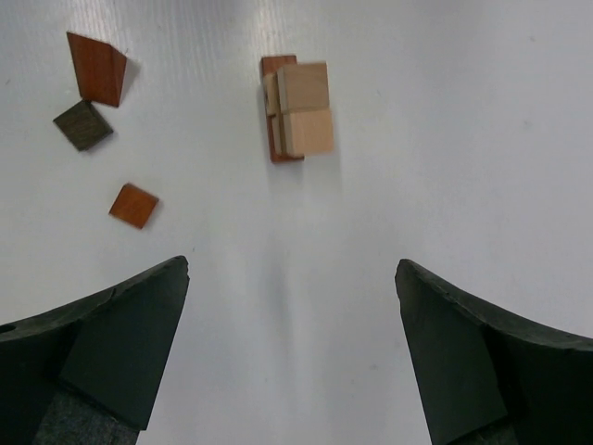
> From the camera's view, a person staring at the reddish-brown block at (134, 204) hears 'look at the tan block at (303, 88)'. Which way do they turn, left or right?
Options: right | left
right
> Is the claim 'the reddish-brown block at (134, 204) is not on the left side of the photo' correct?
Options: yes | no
no
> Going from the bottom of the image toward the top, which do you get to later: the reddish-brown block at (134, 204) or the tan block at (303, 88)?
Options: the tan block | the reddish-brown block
the tan block
